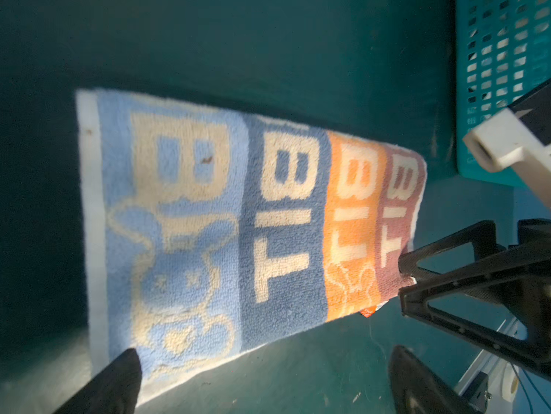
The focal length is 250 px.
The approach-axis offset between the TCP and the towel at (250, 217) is 0.059 meters.
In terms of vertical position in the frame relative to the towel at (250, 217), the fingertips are further down.
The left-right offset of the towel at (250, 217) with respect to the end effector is 0.007 meters left.
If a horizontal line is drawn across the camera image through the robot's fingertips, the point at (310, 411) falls below it.
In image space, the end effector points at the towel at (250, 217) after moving up.
